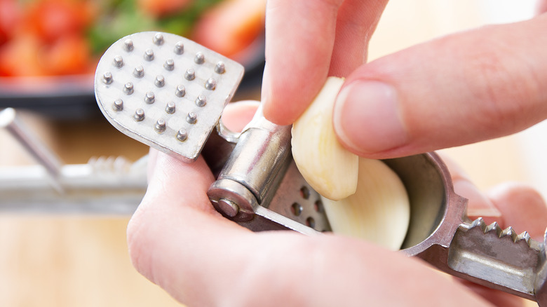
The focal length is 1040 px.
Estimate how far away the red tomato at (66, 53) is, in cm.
42.9
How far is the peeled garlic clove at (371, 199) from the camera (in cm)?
23.4
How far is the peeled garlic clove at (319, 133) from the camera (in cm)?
21.9
